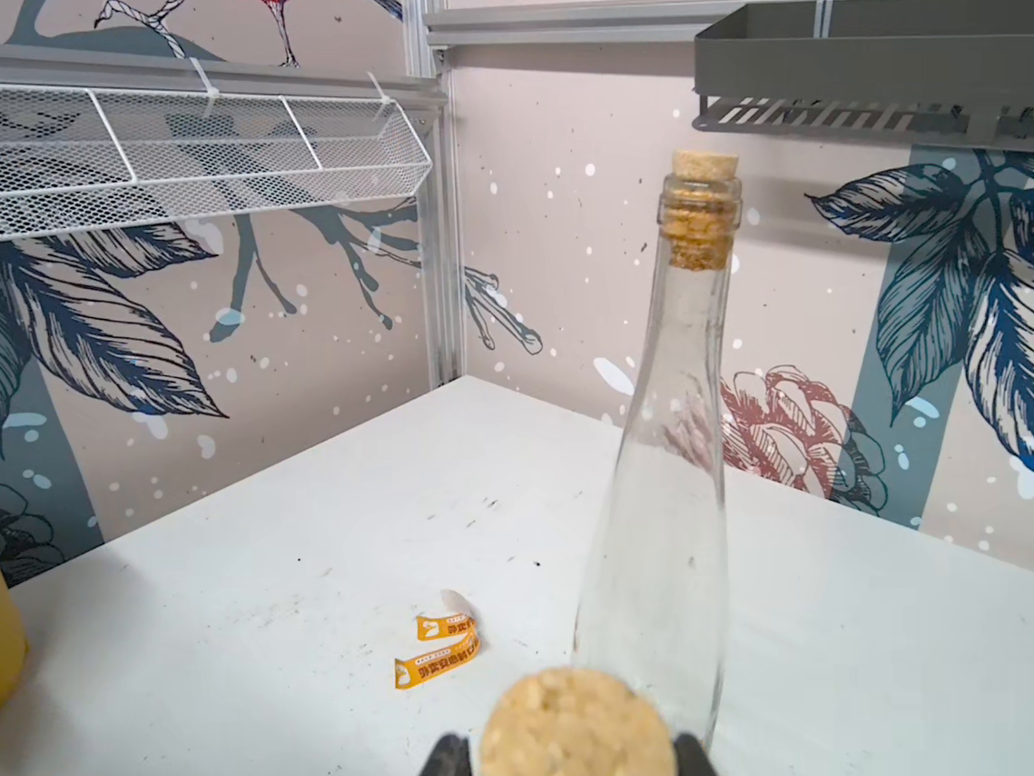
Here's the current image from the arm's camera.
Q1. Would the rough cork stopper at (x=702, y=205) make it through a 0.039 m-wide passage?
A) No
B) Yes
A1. B

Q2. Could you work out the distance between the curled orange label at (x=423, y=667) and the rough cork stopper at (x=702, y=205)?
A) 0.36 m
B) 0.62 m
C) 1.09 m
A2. A

